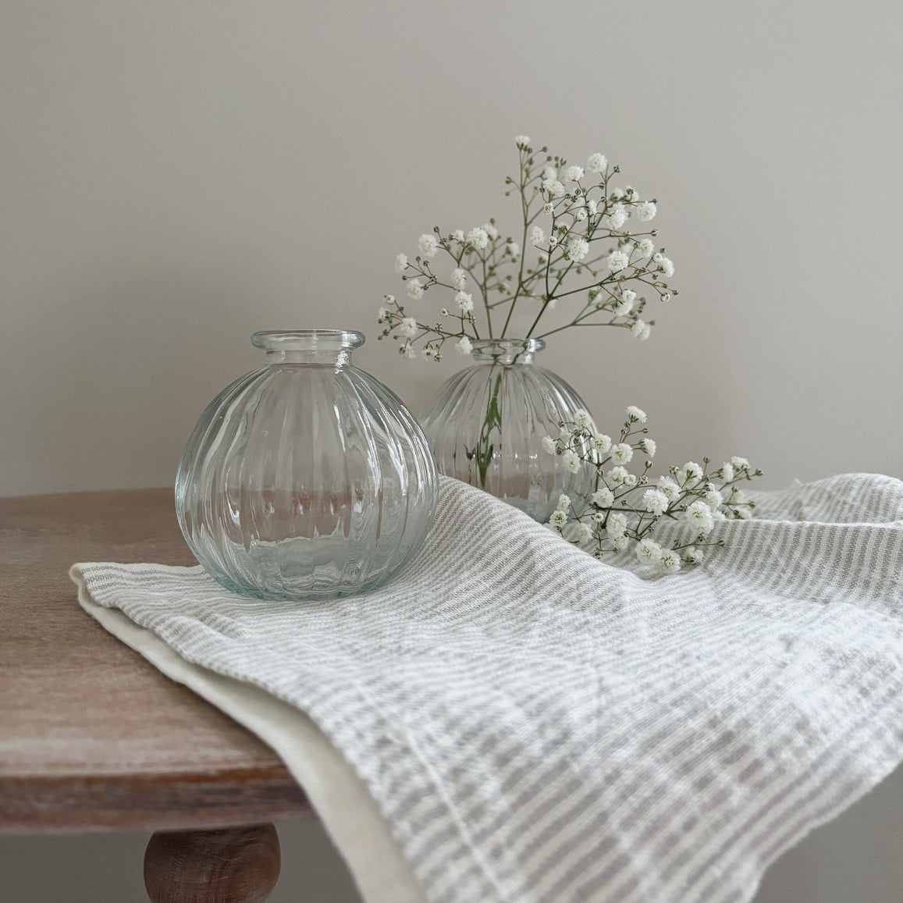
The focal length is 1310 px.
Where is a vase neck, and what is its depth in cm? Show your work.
Pixel: (309, 346)
Edges: (251, 343), (360, 346)
Size in pixels = √((360 − 251)² + (346 − 343)²) = 109 px
Real size ≈ 4.0 cm
Distance from the camera = focal length × real size ÷ size in pixels = 1310 × 4.0 ÷ 109 = 48.1 cm
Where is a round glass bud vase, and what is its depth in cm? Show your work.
Pixel: (305, 474)
Edges: (275, 597), (343, 332)
Size in pixels = √((343 − 275)² + (597 − 332)²) = 274 px
Real size ≈ 9.9 cm
Distance from the camera = focal length × real size ÷ size in pixels = 1310 × 9.9 ÷ 274 = 47.3 cm
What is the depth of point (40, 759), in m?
0.363
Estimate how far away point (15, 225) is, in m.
0.662
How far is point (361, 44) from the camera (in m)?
0.669
